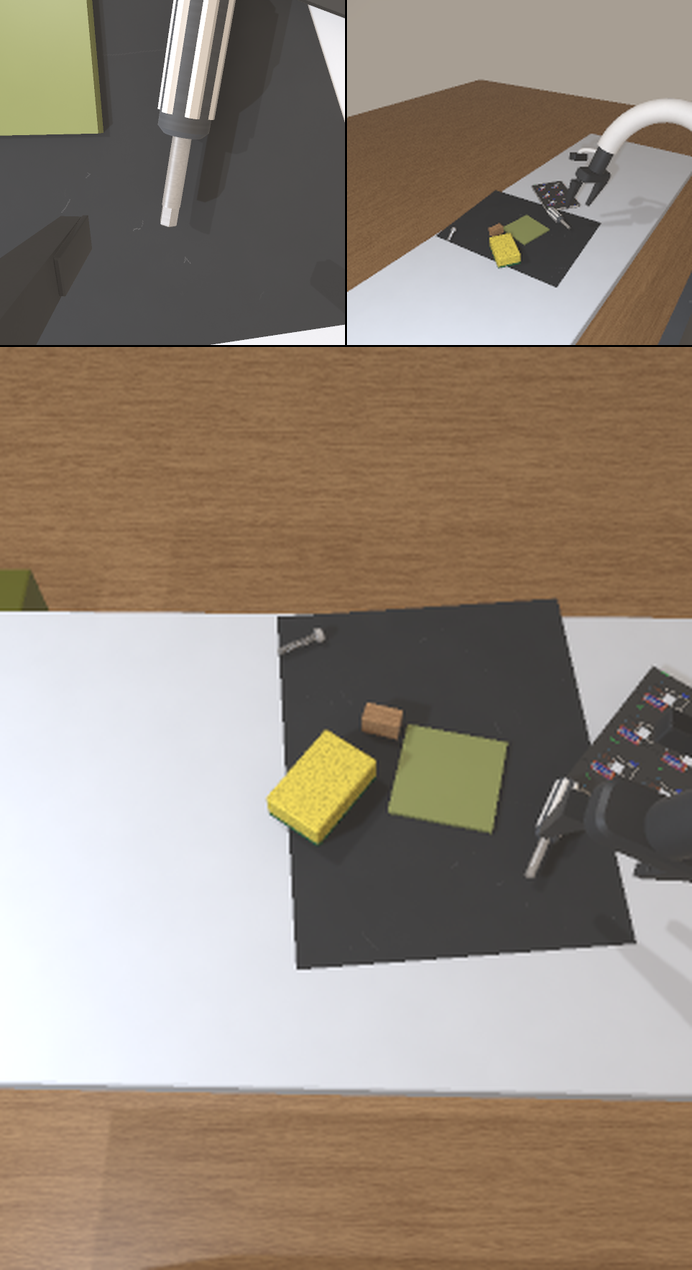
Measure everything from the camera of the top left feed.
Tell me how far the end effector's fingertips are from the tile at (18, 67). Measure in millimetres. -> 168 mm
Please tell me the depth of the screwdriver at (190, 85) as seen from the camera. Measure in millimetres. -> 182 mm
Tell me whether the screwdriver at (190, 85) sits left of the fingers. (Y/N) -> Y
I'd like to know the vertical offset, gripper frame, from my fingers' line to the screwdriver at (190, 85). Measure in millimetres. -> up by 40 mm
